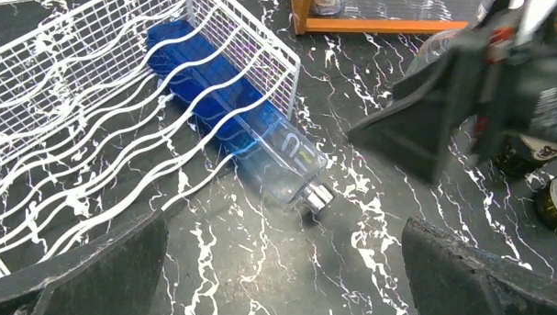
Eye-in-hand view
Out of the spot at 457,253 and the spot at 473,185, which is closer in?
spot at 457,253

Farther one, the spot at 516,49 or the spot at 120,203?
spot at 120,203

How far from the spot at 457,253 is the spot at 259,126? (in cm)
37.6

